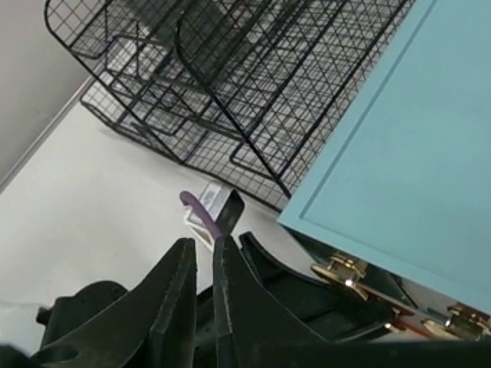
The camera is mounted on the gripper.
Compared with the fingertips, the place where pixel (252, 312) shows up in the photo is lower.
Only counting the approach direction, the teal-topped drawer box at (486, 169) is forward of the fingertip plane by 109 mm.
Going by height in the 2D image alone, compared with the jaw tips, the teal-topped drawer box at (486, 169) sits higher.
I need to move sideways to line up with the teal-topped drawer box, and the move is 146 mm to the right.
